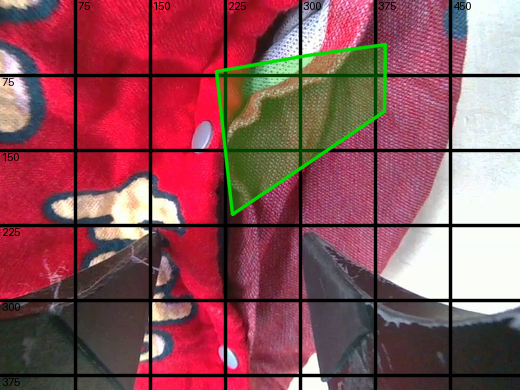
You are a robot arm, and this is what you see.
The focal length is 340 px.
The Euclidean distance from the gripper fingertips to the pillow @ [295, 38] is 87 mm.
